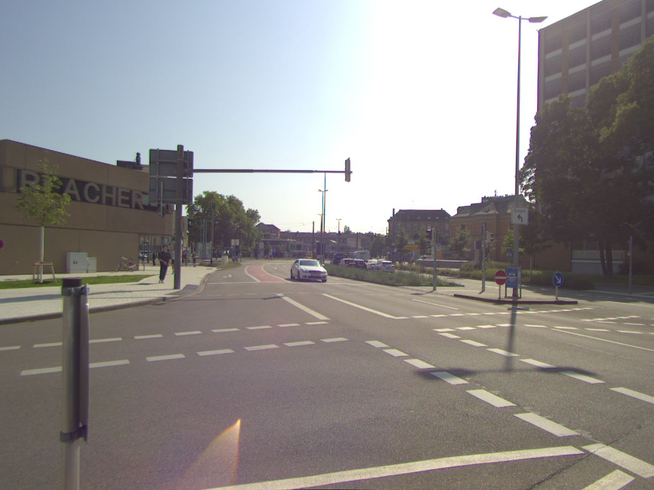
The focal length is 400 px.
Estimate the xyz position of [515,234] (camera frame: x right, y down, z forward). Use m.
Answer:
(16.42, -0.88, 34.98)

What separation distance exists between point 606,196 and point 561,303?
20300mm

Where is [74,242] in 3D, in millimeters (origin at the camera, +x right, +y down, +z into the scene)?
(-16869, -161, 26936)

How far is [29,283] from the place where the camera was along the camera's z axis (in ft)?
55.8

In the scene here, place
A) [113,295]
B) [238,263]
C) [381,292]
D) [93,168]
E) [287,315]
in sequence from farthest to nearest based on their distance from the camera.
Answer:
1. [238,263]
2. [93,168]
3. [381,292]
4. [113,295]
5. [287,315]

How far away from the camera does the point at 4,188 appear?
23.1 metres

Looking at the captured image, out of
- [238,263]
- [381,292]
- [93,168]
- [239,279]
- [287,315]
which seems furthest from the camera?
[238,263]

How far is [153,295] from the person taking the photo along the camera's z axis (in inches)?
513

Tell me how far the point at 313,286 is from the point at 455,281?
1121 cm

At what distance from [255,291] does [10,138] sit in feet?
62.7

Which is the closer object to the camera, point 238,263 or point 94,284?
point 94,284

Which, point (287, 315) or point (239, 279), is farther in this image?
point (239, 279)

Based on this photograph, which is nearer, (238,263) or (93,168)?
(93,168)

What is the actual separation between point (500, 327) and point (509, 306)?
5.14 m

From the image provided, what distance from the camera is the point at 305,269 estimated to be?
82.4ft

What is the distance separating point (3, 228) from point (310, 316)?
22793mm

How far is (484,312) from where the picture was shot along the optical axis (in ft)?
36.8

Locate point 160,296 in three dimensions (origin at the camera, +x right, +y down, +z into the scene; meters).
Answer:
(-5.52, 1.63, 13.31)

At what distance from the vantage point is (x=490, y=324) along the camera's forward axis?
30.0ft

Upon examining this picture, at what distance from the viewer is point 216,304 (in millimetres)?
11243

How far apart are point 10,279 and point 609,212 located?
38.0 metres

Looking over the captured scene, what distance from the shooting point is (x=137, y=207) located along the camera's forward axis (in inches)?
1242

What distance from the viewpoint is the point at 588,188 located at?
1218 inches
